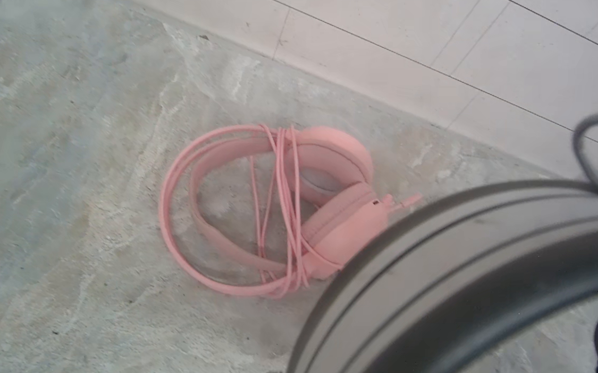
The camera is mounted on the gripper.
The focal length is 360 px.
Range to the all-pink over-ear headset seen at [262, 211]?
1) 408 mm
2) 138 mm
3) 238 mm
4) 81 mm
1) 408 mm
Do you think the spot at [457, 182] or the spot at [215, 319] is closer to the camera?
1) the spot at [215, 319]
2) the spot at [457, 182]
1) the spot at [215, 319]
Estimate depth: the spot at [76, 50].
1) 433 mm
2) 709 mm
1) 433 mm
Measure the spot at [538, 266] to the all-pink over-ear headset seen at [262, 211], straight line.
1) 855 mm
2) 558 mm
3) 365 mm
3) 365 mm
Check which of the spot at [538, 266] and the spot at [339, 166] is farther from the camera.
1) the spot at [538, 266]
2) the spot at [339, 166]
2) the spot at [339, 166]
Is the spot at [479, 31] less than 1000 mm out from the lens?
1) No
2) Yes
2) Yes
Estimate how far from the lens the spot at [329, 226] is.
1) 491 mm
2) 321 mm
2) 321 mm
